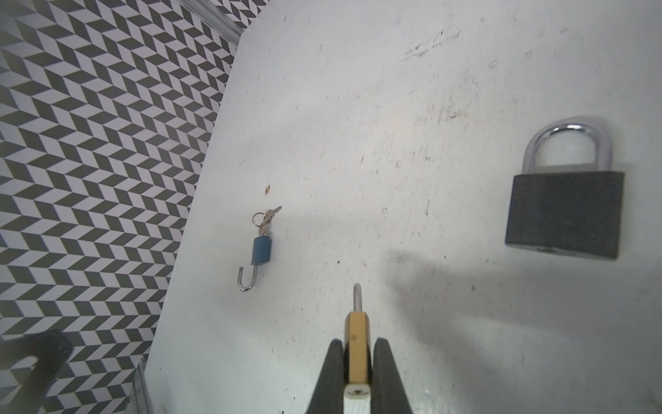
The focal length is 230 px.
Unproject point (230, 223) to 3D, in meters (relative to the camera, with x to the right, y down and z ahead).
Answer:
(-0.177, 0.006, 0.323)

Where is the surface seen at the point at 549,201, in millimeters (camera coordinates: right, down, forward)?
(73, -7, 87)

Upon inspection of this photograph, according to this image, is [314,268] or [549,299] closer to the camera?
[549,299]

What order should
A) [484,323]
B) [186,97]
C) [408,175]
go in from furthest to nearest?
1. [186,97]
2. [408,175]
3. [484,323]

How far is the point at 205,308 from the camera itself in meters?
0.317

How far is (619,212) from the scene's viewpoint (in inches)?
2.92

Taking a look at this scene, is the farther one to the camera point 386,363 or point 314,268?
point 314,268

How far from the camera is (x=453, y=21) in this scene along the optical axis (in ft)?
0.478

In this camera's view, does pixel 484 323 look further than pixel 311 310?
No

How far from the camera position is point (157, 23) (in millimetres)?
506

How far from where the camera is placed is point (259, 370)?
7.88 inches

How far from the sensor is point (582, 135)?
0.298 ft

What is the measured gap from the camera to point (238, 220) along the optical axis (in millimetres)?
307

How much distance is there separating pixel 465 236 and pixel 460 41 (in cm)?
11.3

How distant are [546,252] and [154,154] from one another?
0.678 meters

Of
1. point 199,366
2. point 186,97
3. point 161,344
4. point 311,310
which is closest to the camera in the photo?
point 311,310

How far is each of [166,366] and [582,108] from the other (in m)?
0.560

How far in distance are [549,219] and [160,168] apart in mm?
670

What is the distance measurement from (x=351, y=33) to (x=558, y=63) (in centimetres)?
18.5

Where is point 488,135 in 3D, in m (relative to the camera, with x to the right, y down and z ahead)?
(0.066, -0.040, 0.115)

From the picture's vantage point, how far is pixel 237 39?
59.7 cm

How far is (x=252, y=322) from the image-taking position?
0.225 metres

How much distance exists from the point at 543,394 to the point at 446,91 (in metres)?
0.143
